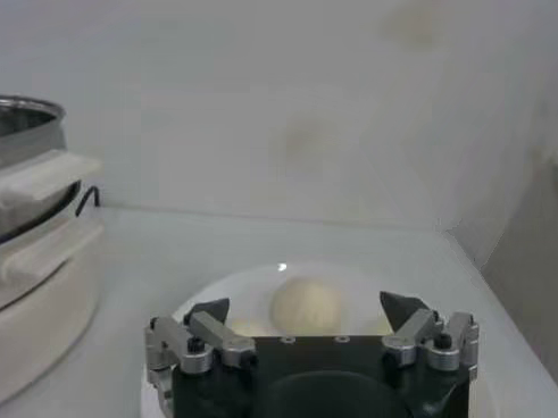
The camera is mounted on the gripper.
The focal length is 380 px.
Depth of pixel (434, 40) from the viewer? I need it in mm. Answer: 522 millimeters.
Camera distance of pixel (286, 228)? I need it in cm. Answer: 62.5 centimeters.
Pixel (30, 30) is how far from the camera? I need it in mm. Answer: 563 millimeters.
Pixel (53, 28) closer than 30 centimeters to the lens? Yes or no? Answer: No.
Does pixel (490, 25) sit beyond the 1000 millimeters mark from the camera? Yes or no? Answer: No.
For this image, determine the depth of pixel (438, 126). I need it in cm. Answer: 56.9 centimeters.
